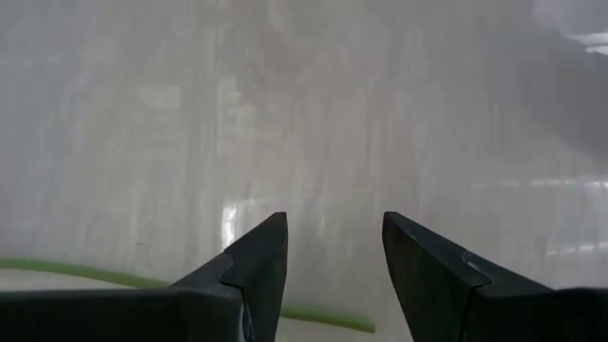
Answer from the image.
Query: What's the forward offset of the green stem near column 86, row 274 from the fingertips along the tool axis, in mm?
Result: About 23 mm, forward only.
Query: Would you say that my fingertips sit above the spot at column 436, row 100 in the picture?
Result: No.
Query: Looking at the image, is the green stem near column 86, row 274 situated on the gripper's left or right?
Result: Left!
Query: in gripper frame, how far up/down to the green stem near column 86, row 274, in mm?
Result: Shift 39 mm down.
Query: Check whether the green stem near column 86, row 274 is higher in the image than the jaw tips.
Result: No.
